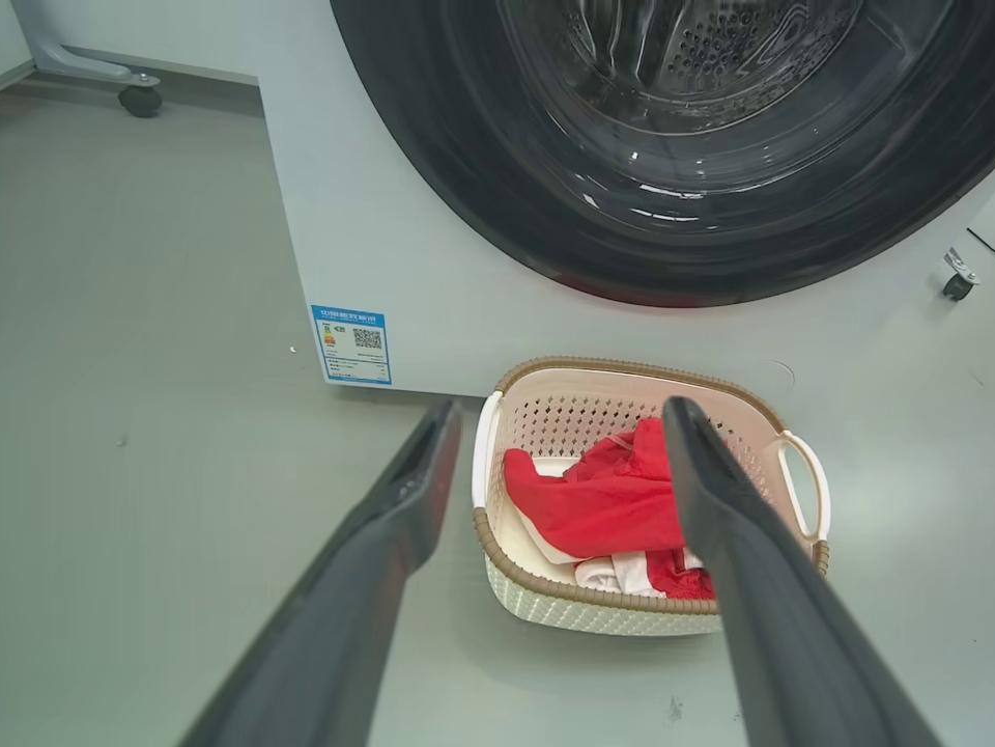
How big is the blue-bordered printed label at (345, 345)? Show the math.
Real size ≈ 7.2 cm
Endpoints: (321, 348), (387, 342)
Size in the image = √((387 − 321)² + (348 − 342)²) = 66 px
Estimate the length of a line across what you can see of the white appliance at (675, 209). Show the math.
Real size ≈ 61.5 cm
Endpoints: (286, 209), (976, 209)
Size in the image = 976 − 286 = 690 px
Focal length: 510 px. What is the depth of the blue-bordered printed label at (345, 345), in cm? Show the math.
Depth = focal length × real size ÷ size in the image = 510 × 7.2 ÷ 66 = 55.6 cm
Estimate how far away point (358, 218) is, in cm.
42.7
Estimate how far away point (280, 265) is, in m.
0.732
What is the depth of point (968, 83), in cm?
35.2
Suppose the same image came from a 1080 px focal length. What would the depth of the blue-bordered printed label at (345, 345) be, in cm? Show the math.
Depth = focal length × real size ÷ size in the image = 1080 × 7.2 ÷ 66 = 117.8 cm
